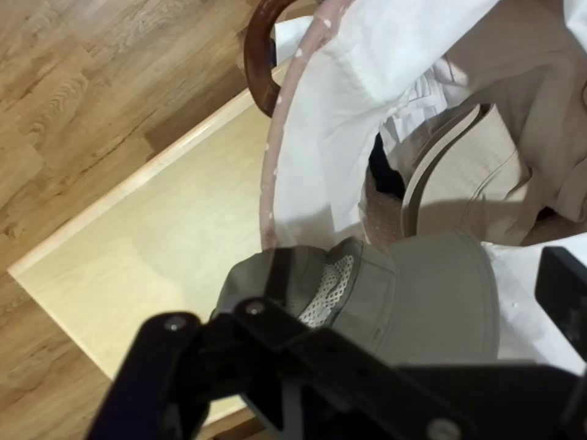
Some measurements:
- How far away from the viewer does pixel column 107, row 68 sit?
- It's roughly 1258 mm from the lens.
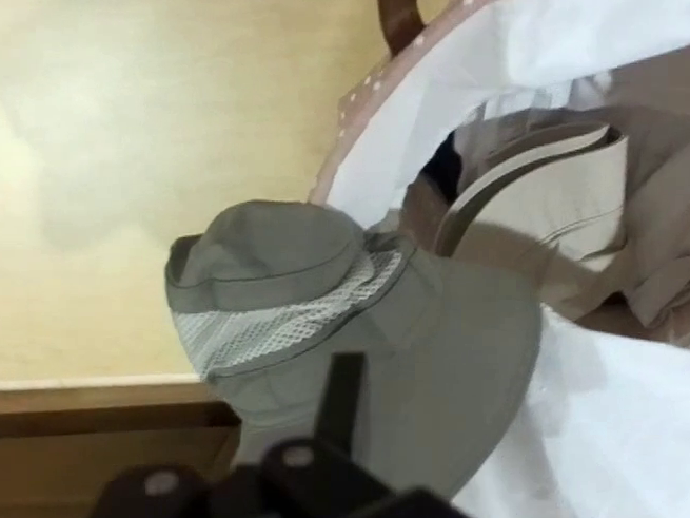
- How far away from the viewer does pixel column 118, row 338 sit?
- It's roughly 979 mm from the lens.
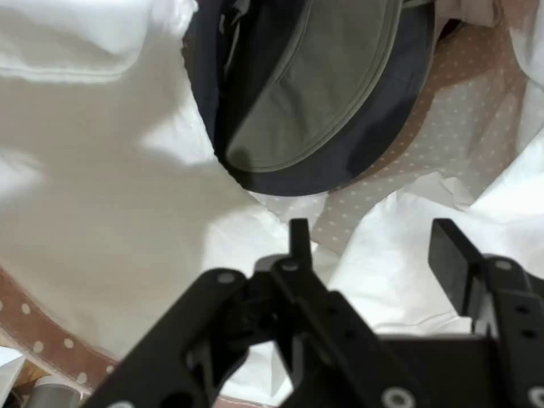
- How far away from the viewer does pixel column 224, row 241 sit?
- It's roughly 285 mm from the lens.
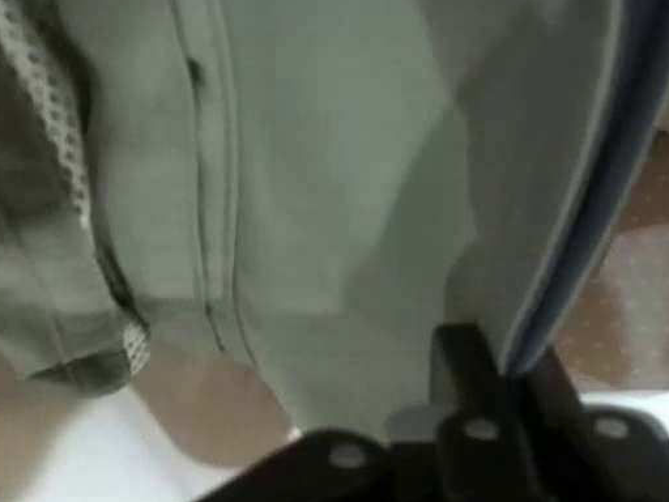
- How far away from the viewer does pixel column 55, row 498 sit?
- It's roughly 255 mm from the lens.
